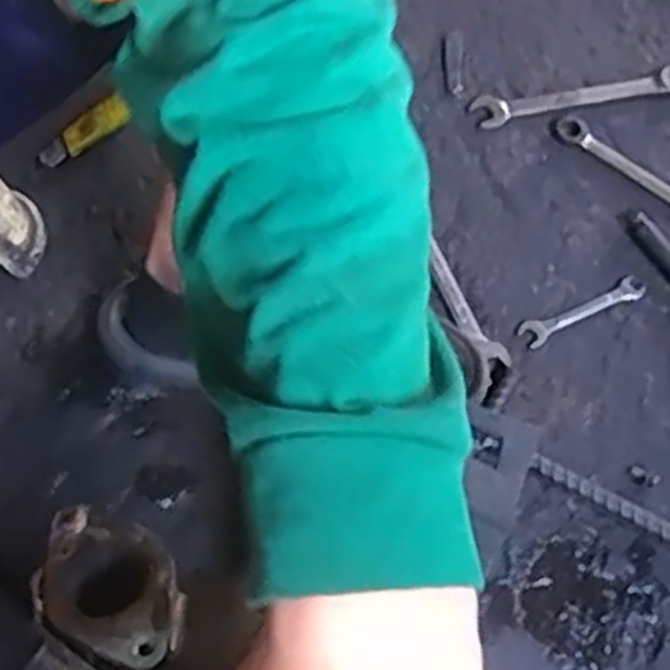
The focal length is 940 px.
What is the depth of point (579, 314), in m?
0.786
